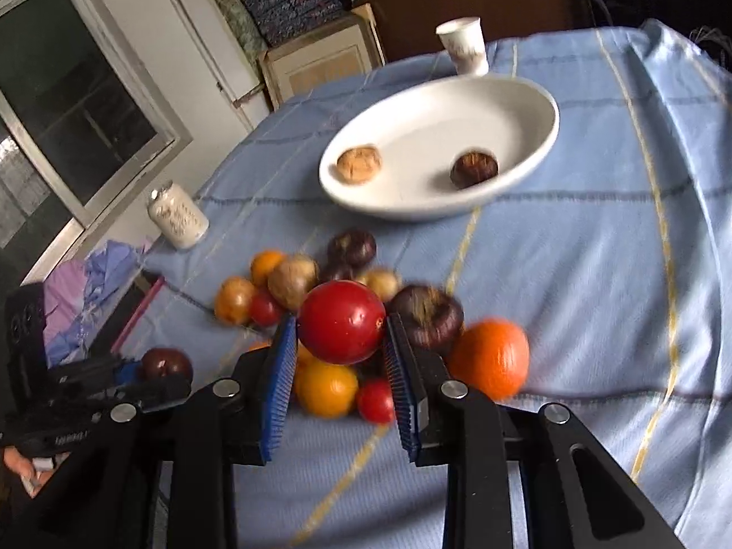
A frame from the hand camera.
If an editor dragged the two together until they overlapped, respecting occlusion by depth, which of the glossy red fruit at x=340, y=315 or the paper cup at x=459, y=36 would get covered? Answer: the paper cup
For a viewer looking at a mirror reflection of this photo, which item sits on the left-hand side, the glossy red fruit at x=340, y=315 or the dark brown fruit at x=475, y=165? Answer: the dark brown fruit
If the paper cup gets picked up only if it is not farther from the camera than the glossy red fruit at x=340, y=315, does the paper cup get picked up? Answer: no
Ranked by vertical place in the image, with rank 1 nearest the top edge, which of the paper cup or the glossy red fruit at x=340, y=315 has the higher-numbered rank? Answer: the glossy red fruit
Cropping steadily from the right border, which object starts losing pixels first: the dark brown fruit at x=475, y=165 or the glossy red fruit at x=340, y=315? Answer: the dark brown fruit
